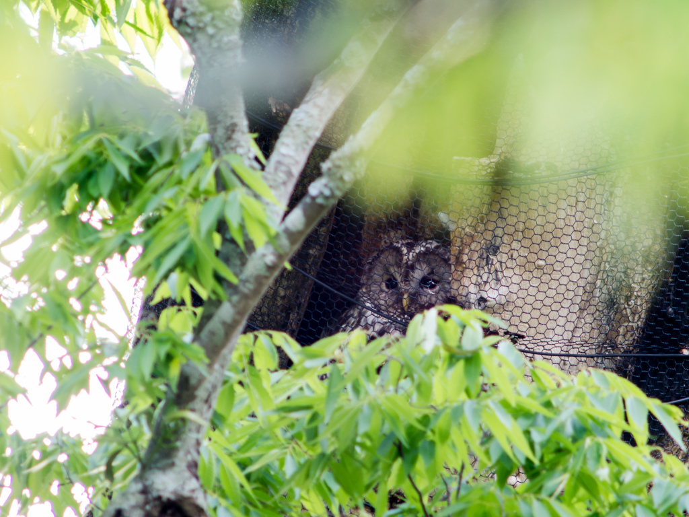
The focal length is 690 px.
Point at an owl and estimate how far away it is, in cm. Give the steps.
Position in the image: (399, 287)
Edge pixels: (328, 333), (446, 249)
Size in the image = sqrt((446 - 328)**2 + (333 - 249)**2) = 145 px
Physical size ~ 19.0 cm
Distance = focal length * physical size / size in the image = 690 * 19.0 / 145 = 90.4 cm
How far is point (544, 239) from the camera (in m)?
0.950
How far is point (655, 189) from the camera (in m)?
0.934
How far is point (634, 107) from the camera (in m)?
0.869
